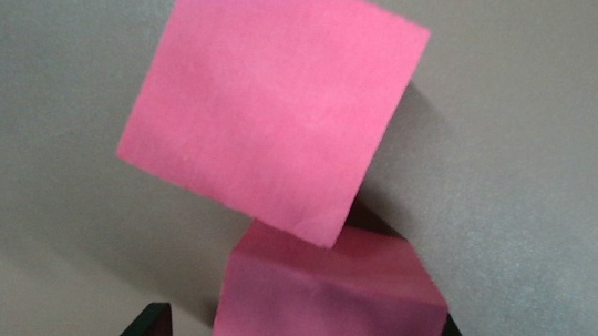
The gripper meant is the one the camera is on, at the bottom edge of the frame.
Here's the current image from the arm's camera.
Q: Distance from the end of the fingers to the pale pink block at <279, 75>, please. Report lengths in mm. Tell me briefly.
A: 104 millimetres away.
